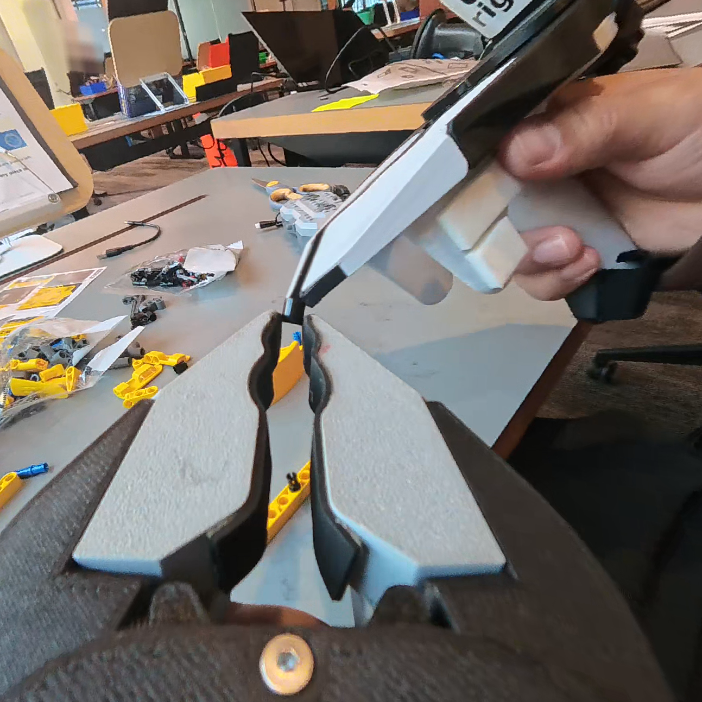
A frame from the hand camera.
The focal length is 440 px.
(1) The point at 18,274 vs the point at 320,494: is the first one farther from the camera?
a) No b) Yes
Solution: b
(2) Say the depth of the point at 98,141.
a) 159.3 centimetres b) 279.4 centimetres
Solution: a
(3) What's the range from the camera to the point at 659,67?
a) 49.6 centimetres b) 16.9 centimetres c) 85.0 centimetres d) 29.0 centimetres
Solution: a
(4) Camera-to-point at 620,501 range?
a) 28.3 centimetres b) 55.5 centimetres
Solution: a
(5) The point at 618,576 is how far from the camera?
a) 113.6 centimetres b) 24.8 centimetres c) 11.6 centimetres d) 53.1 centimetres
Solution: b
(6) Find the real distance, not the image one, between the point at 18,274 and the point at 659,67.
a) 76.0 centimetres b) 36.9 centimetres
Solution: a
